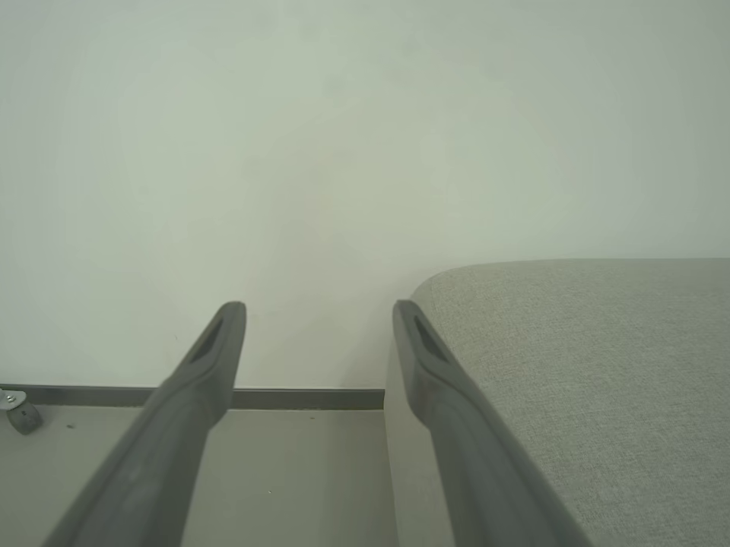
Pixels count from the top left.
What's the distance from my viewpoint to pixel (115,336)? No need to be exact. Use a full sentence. The camera is separated from pixel (115,336) by 24in.
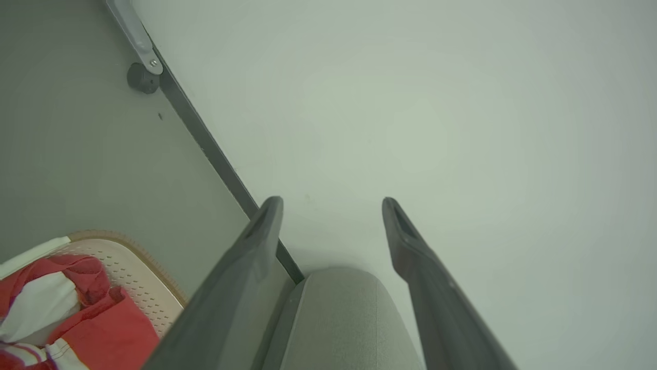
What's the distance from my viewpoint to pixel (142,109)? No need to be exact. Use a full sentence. The camera is separated from pixel (142,109) by 21in.
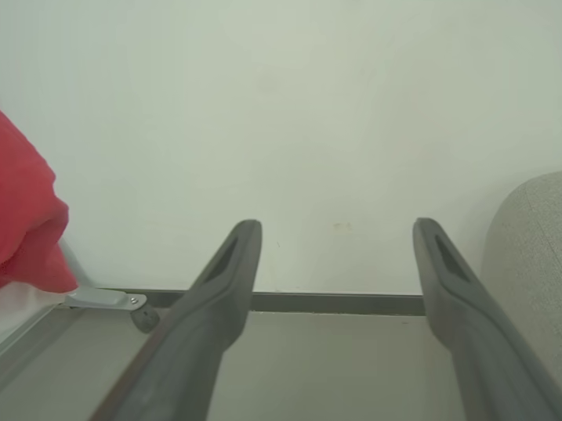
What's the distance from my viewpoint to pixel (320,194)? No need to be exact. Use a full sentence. The camera is separated from pixel (320,194) by 26in.
